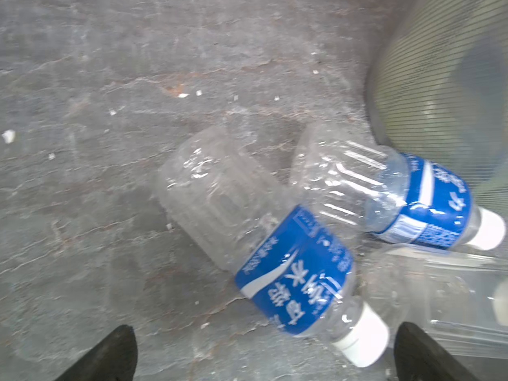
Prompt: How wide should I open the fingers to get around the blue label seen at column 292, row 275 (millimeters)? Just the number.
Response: 57

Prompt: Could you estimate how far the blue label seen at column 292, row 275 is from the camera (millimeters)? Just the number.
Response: 144

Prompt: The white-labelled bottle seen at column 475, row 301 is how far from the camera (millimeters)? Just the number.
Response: 171

